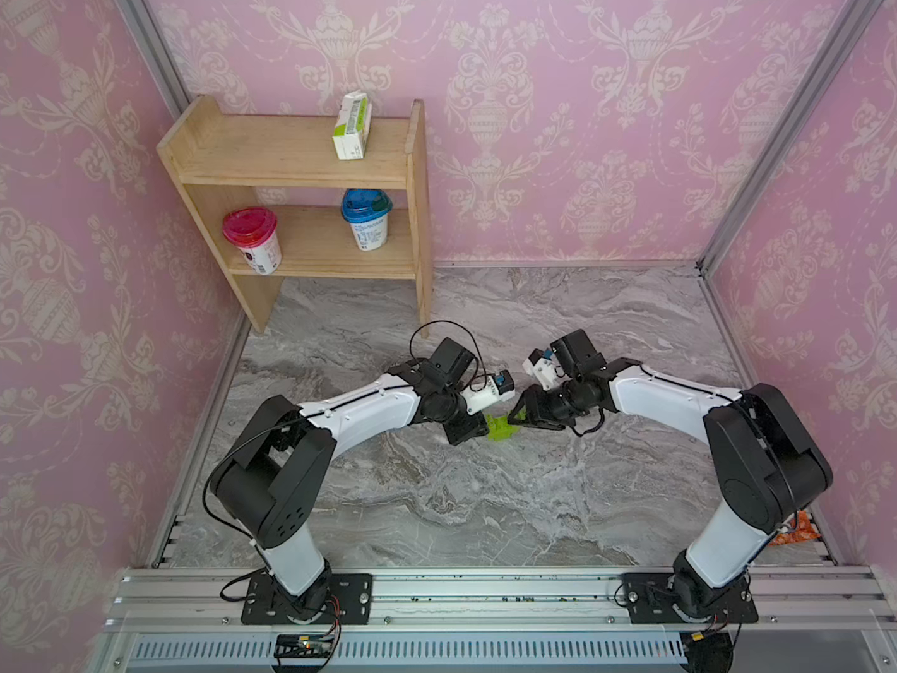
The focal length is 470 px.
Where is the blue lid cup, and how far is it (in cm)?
(368, 218), 88.1 cm
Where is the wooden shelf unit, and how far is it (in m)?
(268, 216), 0.867 m
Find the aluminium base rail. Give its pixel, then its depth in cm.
(483, 621), 74.6 cm
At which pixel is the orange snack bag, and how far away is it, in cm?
(801, 534), 80.1 cm
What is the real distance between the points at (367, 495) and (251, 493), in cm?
42.6
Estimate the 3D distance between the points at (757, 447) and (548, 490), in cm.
45.3
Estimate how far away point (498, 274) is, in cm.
121.6
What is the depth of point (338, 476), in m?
0.886
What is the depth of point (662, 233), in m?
1.193
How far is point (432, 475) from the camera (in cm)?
88.5
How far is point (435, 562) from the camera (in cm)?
79.3
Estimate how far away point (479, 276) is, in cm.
121.3
